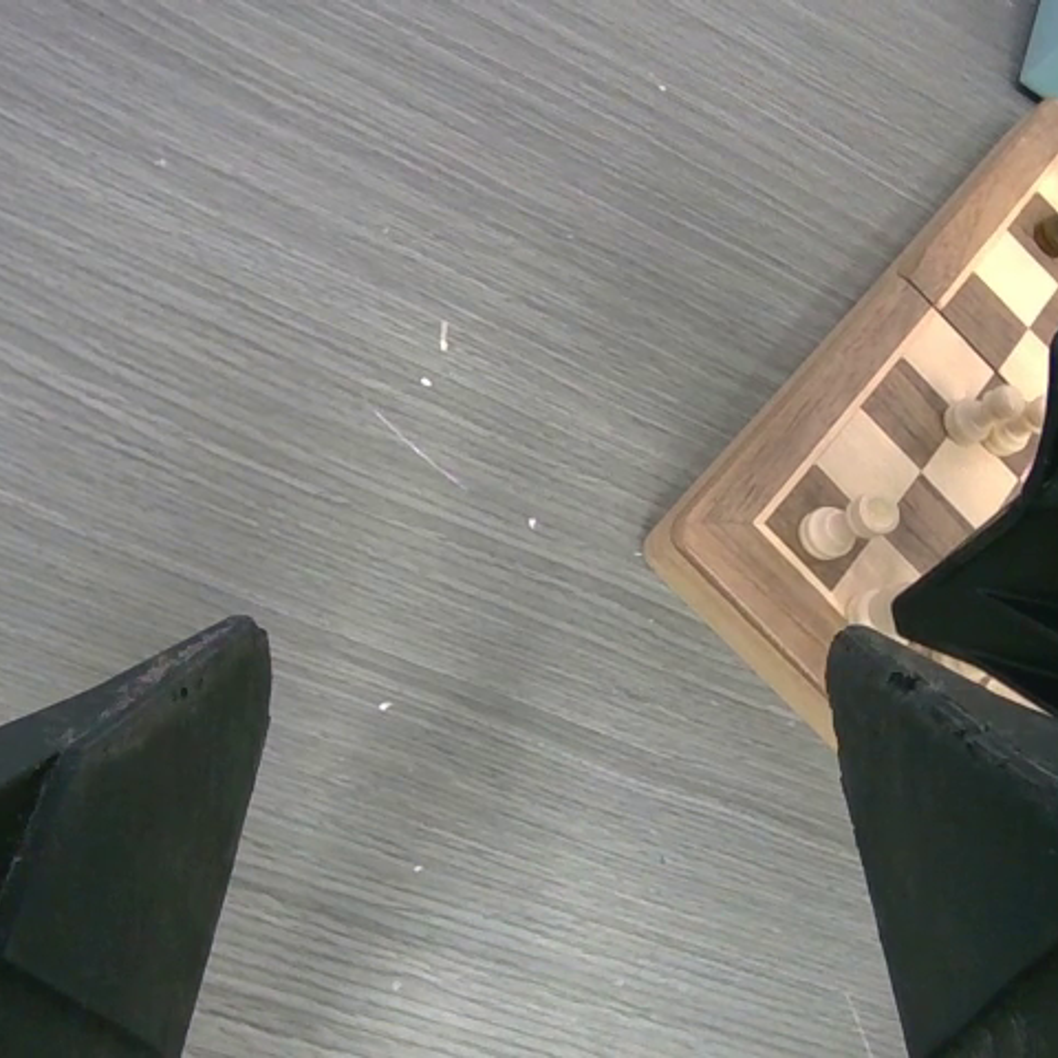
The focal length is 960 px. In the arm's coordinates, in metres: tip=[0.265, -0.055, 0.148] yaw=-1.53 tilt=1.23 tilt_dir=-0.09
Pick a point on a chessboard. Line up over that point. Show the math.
Chessboard: pixel (845, 450)
Going straight down, the gripper lands at: (386, 744)
Gap right in the picture ≈ 0.141 m
Gap up in the picture ≈ 0.098 m
Picture right, in the arm's axes = (cos(yaw), sin(yaw)) = (cos(-1.53), sin(-1.53)) = (0.041, -0.999)
Picture up, in the arm's axes = (-sin(yaw), cos(yaw)) = (0.999, 0.041)
Move = gap right × picture right + gap up × picture up = 0.141 × (0.041, -0.999) + 0.098 × (0.999, 0.041) = (0.104, -0.137) m
Target = tip + move = (0.265, -0.055) + (0.104, -0.137) = (0.369, -0.192) m
Length of the move = √(0.104² + (-0.137)²) = 0.172 m
Lined up already (within 0.02 m)? 0.172 ≥ 0.02, so no
